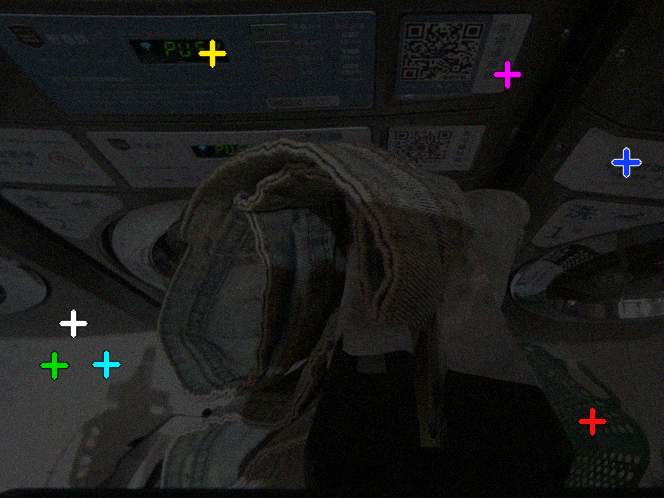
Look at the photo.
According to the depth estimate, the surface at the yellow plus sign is 356 mm from the camera.
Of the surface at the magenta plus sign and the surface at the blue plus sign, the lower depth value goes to the surface at the magenta plus sign.
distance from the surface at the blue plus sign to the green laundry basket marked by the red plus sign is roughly 872 mm
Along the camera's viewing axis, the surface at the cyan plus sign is 1362 mm out.
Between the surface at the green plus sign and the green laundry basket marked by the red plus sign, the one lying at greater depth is the surface at the green plus sign.
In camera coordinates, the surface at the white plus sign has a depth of 1250 mm.
